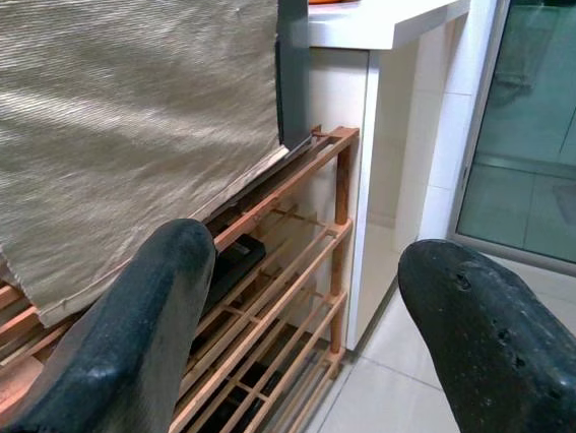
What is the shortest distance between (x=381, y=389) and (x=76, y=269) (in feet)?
2.633

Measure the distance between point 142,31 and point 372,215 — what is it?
1.887ft

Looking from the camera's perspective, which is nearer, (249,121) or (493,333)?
(493,333)

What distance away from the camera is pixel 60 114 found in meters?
0.255

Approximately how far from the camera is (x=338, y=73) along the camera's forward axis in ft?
2.092

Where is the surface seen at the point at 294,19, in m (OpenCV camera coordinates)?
(0.007, -0.222, 0.463)

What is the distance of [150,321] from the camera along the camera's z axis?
62mm

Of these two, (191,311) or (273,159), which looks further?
(273,159)

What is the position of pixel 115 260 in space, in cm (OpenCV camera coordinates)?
(-13.5, 3.5, 31.7)

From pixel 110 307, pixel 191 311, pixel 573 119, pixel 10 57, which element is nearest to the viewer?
pixel 110 307

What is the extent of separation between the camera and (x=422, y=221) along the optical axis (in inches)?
46.79

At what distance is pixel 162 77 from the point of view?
0.313m

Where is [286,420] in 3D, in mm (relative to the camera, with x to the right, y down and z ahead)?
(-2, 415, 838)

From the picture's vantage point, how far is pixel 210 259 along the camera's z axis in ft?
0.327

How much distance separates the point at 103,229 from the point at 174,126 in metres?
0.101

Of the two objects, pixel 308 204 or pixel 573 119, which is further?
pixel 573 119

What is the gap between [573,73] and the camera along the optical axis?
1027 millimetres

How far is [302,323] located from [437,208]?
0.581 metres

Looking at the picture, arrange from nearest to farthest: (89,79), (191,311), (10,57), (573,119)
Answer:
1. (191,311)
2. (10,57)
3. (89,79)
4. (573,119)

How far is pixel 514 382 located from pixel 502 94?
48.23 inches

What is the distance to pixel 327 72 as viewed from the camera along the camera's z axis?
0.645m

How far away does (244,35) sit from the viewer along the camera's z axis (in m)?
0.383
